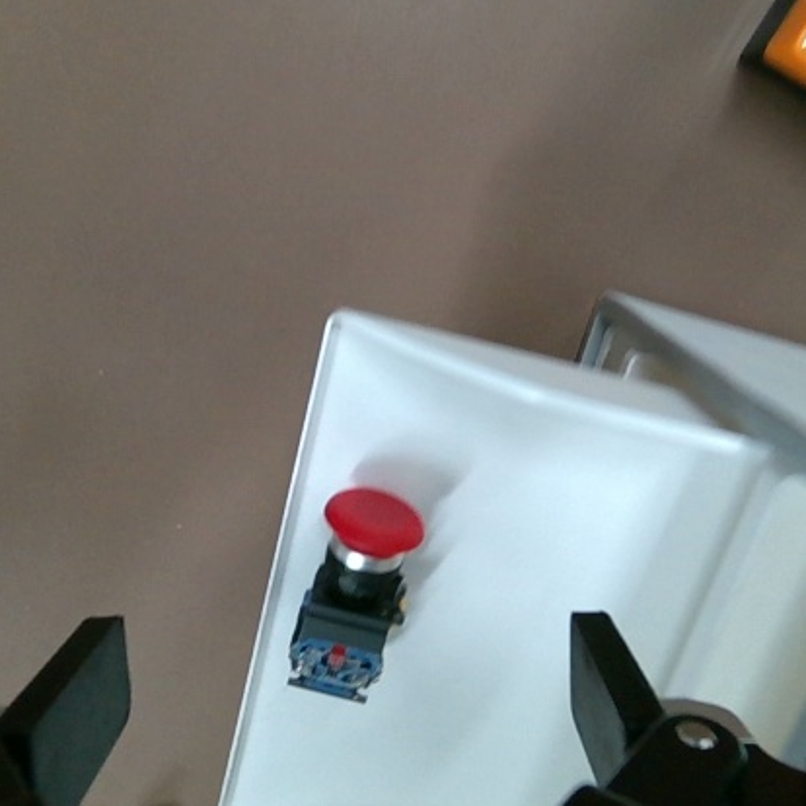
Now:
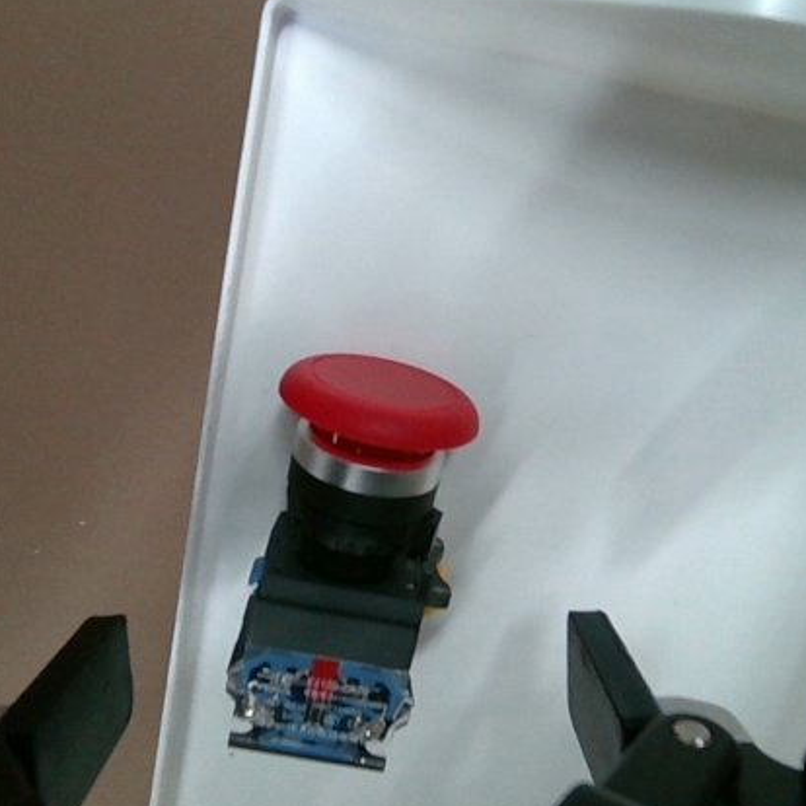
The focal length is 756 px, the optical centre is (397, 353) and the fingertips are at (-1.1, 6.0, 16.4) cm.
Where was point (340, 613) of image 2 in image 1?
[347, 624]
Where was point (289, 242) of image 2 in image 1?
[334, 430]
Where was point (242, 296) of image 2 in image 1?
[307, 454]
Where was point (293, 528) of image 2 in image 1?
[328, 579]
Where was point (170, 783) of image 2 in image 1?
[252, 701]
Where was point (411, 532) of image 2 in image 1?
[386, 587]
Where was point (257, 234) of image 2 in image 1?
[317, 425]
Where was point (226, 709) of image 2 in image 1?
[287, 666]
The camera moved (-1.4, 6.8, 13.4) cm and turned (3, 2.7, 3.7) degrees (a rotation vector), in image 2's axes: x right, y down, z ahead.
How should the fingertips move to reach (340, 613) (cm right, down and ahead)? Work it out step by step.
Match in image 1: (347, 624)
Lens distortion: small
With the camera's turn undone = (347, 624) rotated by (-3, -2.7, -3.7) degrees = (329, 675)
Shift in y = 675 - 613 = 62 px
Pixels from centre = 675 - 353 = 322 px
Depth = (focal length * move down - pixels from centre * move ahead) / shift = (756 * 6.8 - 322 * 13.4) / 62 = (5140.8 - 4314.8) / 62 = 826 / 62 = 13.3 cm
Right of the camera = (x - centre x) * depth / focal length = (340 - 397) * 13.3 / 756 = -1.0 cm
Down from the camera = (y - centre y) * depth / focal length = (613 - 353) * 13.3 / 756 = 4.6 cm
Offset = (right, down, depth) - fingertips = (-1.0, 4.6, 13.3) - (-1.1, 6.0, 16.4) = (0.1, -1.4, -3.1) cm
Would closing now pinch that exact spot? maybe
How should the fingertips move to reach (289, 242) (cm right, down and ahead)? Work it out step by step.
Match in image 1: (334, 430)
Lens distortion: small
With the camera's turn undone = (334, 430) rotated by (-3, -2.7, -3.7) degrees = (304, 476)
Shift in y = 476 - 242 = 234 px
Pixels from centre = 476 - 353 = 123 px
Depth = (focal length * move down - pixels from centre * move ahead) / shift = (756 * 6.8 - 123 * 13.4) / 234 = (5140.8 - 1648.2) / 234 = 3492.6 / 234 = 14.9 cm
Right of the camera = (x - centre x) * depth / focal length = (289 - 397) * 14.9 / 756 = -2.1 cm
Down from the camera = (y - centre y) * depth / focal length = (242 - 353) * 14.9 / 756 = -2.2 cm
Offset = (right, down, depth) - fingertips = (-2.1, -2.2, 14.9) - (-1.1, 6.0, 16.4) = (-1.0, -8.2, -1.5) cm
Would closing now pinch that exact spot? no
